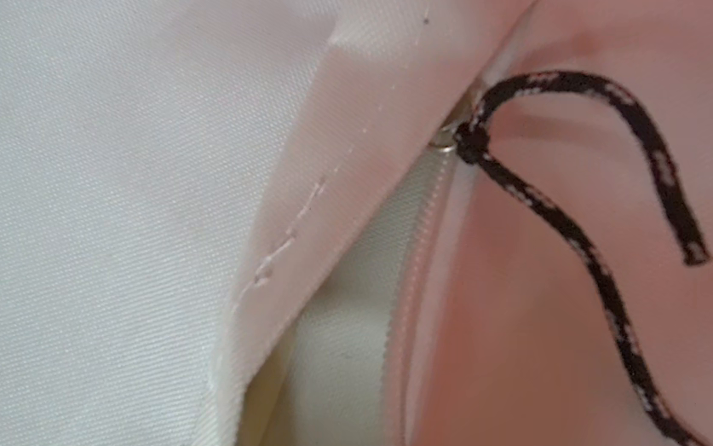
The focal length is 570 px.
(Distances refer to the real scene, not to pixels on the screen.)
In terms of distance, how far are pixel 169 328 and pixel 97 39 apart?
74mm

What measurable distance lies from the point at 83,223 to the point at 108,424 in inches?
1.87

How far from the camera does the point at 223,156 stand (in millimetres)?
147

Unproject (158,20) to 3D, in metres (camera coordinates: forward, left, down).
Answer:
(0.154, 0.052, -0.051)

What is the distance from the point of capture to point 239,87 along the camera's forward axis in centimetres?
14.7

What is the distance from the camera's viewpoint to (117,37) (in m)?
0.155

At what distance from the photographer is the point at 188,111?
5.91 inches

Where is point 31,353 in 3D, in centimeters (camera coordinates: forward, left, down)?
(15.6, 8.1, 3.0)

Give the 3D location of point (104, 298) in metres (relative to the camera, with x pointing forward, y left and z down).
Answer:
(0.153, 0.063, 0.017)

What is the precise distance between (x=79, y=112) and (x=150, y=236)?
0.123 ft

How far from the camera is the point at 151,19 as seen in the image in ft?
0.505

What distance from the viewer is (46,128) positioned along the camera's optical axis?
15.8 cm

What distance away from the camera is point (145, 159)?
0.500 feet

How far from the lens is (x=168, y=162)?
0.151m

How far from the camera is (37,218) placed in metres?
0.157
